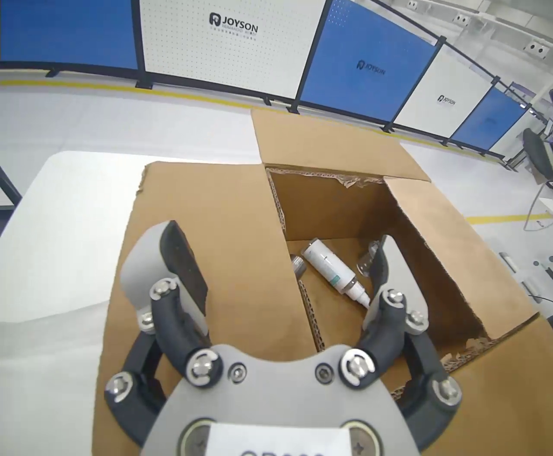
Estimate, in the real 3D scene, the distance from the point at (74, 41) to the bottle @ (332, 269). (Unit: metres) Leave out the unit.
2.58
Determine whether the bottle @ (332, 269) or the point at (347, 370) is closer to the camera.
point at (347, 370)
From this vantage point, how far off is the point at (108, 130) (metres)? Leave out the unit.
1.35
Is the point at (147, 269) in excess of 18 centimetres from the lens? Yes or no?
no
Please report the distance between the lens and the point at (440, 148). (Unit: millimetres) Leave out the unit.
3205
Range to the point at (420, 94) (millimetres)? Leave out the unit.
2607
